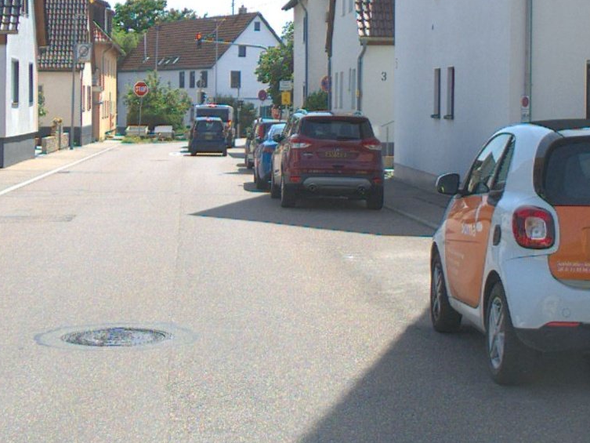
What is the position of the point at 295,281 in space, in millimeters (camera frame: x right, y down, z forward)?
(8, 532, 12062)

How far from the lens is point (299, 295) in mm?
11077

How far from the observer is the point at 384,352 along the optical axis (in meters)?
8.51

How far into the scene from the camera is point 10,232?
17254mm

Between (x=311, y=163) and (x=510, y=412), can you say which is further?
(x=311, y=163)

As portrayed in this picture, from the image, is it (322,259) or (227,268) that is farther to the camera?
(322,259)

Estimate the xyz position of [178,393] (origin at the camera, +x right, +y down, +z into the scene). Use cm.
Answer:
(-66, 91, 715)

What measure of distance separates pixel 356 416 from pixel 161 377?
1.41 metres

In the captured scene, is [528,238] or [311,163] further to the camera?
[311,163]

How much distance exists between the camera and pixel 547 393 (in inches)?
295

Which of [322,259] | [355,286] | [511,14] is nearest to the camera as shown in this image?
[355,286]

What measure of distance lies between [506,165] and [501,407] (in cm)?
182

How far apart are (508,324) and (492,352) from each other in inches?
20.4

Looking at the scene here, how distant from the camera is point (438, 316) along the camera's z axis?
9.77 m

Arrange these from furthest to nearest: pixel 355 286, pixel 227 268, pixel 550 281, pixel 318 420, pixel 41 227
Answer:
1. pixel 41 227
2. pixel 227 268
3. pixel 355 286
4. pixel 550 281
5. pixel 318 420

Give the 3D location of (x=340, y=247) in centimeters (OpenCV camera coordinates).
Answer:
(55, 30, 1557)

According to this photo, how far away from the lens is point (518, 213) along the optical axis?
765 centimetres

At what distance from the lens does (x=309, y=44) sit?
55.0 m

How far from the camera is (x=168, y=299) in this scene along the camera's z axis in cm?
1068

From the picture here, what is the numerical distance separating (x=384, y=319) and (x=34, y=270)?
437 centimetres

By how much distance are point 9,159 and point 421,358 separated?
31950 millimetres

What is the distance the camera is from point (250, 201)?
938 inches

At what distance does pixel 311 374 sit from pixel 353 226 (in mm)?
10779
